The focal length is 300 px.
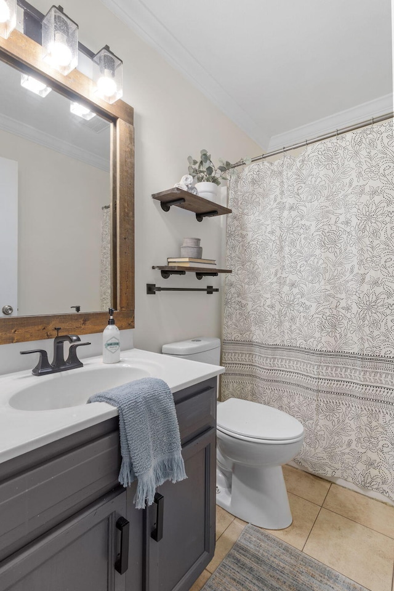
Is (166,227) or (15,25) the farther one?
(166,227)

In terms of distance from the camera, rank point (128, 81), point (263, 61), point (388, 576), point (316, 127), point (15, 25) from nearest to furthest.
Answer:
point (15, 25), point (388, 576), point (128, 81), point (263, 61), point (316, 127)

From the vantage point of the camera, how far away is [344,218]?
1670 millimetres

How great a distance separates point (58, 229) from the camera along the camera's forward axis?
1.21 meters

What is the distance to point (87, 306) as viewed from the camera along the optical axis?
1.29 meters

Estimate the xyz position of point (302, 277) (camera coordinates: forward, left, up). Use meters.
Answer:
(1.80, -0.63, 0.11)

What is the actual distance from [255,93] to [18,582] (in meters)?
2.58

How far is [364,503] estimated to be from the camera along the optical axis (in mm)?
1599

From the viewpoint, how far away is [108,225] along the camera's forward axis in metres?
1.38

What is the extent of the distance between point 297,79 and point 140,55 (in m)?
1.03

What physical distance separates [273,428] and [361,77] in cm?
219

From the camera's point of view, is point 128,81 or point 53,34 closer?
point 53,34

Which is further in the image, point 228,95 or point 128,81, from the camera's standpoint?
point 228,95

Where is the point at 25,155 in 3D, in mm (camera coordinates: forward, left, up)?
(1107, 629, 514)

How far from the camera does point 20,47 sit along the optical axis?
106cm

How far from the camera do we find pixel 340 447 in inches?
66.6

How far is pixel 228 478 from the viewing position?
1.64m

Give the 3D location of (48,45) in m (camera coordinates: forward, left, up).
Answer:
(1.09, 0.54, 0.91)

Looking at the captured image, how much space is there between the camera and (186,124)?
1.84m

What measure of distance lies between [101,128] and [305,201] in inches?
46.5

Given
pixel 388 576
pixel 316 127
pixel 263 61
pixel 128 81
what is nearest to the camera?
pixel 388 576

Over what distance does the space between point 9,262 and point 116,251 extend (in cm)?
45

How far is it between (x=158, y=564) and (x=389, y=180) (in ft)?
6.20
